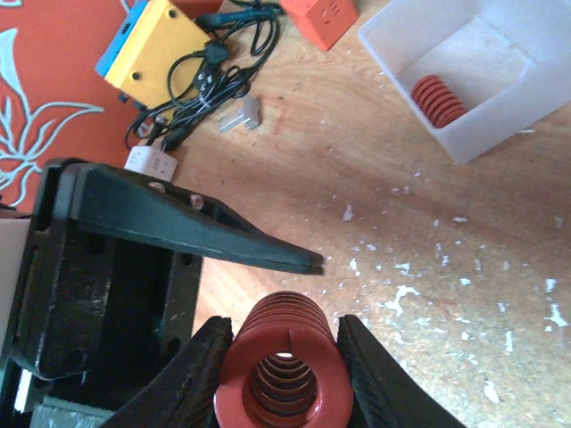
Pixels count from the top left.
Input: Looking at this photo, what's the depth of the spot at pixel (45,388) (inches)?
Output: Around 4.5 inches
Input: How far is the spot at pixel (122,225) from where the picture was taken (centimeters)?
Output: Around 10.6 centimeters
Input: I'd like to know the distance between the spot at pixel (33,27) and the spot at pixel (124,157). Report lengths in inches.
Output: Around 10.0 inches
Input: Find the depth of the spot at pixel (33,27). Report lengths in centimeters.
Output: Around 54.3 centimeters
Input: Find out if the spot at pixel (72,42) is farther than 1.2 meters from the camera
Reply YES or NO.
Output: NO
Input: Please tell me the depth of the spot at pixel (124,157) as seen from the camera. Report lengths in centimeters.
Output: Around 71.0 centimeters
